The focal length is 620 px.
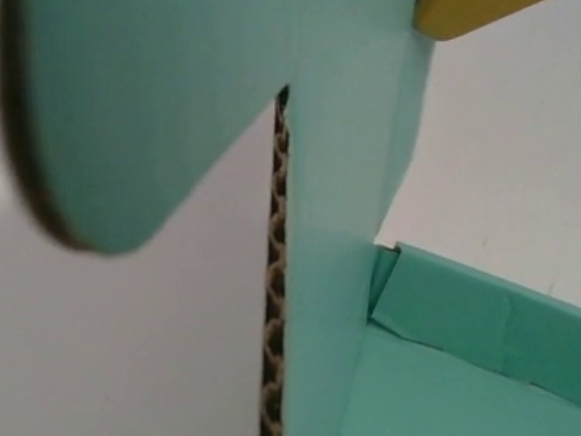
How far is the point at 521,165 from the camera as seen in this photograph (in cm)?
33.3

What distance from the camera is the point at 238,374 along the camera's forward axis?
239mm

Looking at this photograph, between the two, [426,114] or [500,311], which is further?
[426,114]

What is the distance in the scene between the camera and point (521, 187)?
1.054 feet

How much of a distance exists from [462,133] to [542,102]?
6.1 centimetres

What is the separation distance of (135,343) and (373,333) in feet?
0.32

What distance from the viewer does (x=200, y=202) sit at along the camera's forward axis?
30.2 centimetres

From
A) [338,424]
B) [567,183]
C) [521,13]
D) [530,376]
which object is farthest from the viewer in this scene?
[521,13]

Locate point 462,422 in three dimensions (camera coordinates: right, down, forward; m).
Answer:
(0.065, 0.077, 0.231)

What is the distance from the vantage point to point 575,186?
1.063 feet

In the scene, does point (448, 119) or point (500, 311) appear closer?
point (500, 311)

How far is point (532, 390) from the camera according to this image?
0.801ft

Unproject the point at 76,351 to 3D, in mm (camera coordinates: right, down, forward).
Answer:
(-86, 53, 242)

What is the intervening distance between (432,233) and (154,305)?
0.435ft

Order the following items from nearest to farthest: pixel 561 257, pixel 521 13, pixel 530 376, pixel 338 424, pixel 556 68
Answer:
pixel 338 424, pixel 530 376, pixel 561 257, pixel 556 68, pixel 521 13

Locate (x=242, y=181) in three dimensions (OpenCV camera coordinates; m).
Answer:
(-0.024, -0.018, 0.314)

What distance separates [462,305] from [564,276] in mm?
71

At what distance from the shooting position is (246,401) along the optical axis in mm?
231

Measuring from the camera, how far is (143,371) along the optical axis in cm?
23.8

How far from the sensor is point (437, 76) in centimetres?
38.4

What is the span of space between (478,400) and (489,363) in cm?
1.7

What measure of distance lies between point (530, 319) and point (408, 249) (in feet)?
0.17

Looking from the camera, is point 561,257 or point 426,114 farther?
point 426,114
